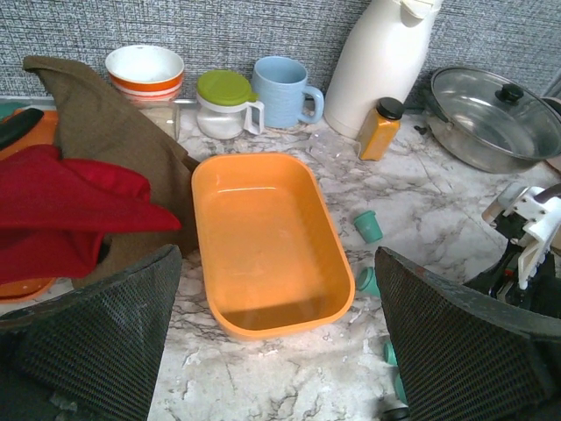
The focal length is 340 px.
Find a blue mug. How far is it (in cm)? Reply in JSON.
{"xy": [279, 87], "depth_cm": 53.9}
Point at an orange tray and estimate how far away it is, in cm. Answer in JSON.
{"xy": [277, 271], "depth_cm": 44.0}
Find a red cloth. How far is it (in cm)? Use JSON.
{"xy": [59, 205], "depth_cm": 36.4}
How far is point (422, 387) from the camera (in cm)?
9.9
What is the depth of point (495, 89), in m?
0.705
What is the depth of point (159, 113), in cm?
51.2
